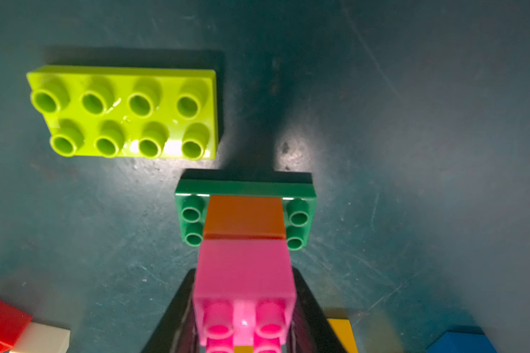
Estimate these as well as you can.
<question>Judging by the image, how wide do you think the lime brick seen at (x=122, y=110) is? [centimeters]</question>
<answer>roughly 3.2 centimeters</answer>
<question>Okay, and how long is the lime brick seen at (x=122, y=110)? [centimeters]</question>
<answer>I'd say 6.3 centimeters.</answer>
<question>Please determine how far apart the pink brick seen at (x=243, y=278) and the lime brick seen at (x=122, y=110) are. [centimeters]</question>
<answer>Approximately 6.9 centimeters.</answer>
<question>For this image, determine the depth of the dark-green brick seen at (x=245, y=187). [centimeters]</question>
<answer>I'd estimate 11.0 centimeters.</answer>
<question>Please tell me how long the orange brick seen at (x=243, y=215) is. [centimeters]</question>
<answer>close to 3.1 centimeters</answer>
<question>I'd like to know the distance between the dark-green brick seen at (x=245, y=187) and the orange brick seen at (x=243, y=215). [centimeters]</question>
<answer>Just about 1.5 centimeters.</answer>
